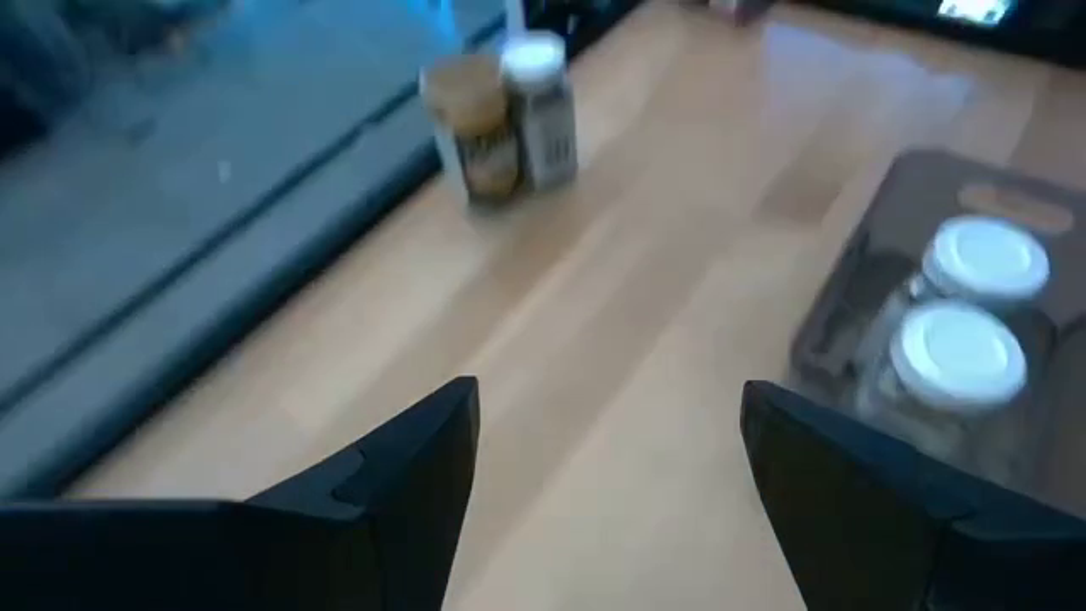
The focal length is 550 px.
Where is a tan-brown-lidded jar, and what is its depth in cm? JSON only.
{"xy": [462, 87], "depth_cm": 36.8}
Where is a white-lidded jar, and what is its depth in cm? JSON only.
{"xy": [944, 375], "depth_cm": 21.8}
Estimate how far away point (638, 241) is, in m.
0.421
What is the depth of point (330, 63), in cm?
227.4
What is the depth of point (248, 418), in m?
0.364
